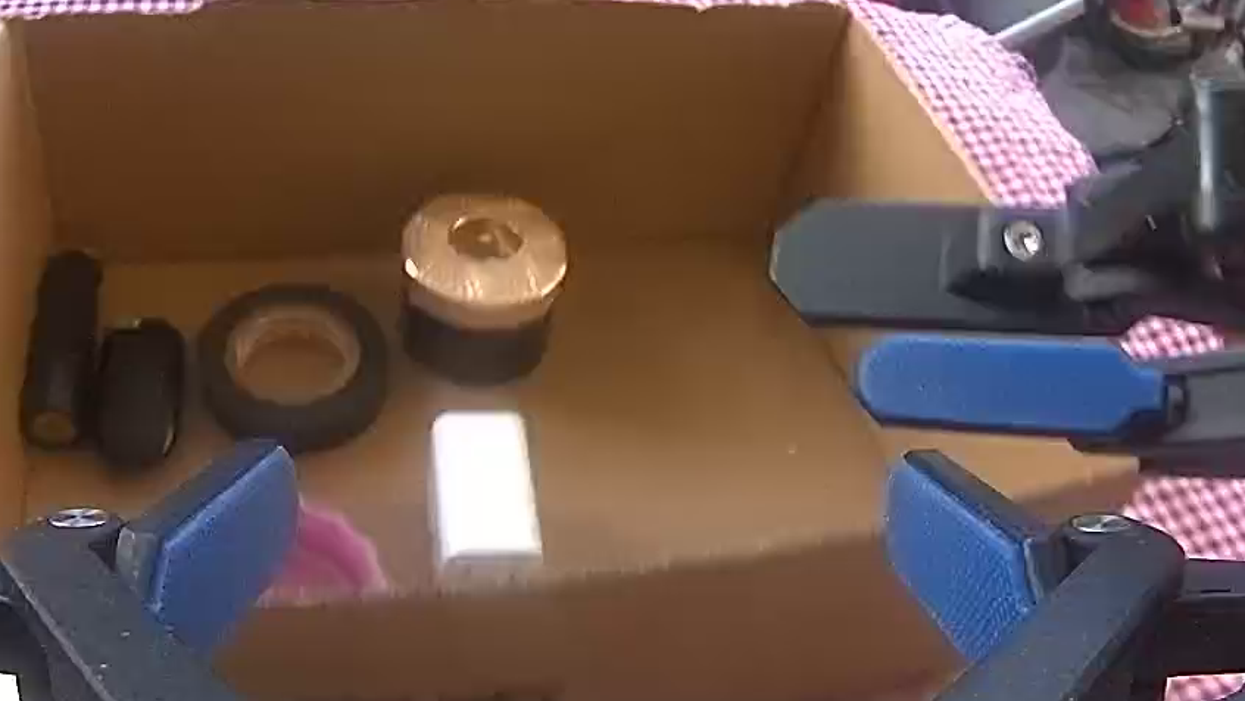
Prompt: Suppose the gold-lidded jar is rotated so it points at the tape roll. Does it then point right or left in the camera's view?
Response: left

Prompt: If this photo were turned upside down, would the tape roll show up to the left or right of the gold-lidded jar?
Response: right

Prompt: Which way, left or right, is the correct direction to pan the camera to centre the small black case located at (142,395)?
Response: left

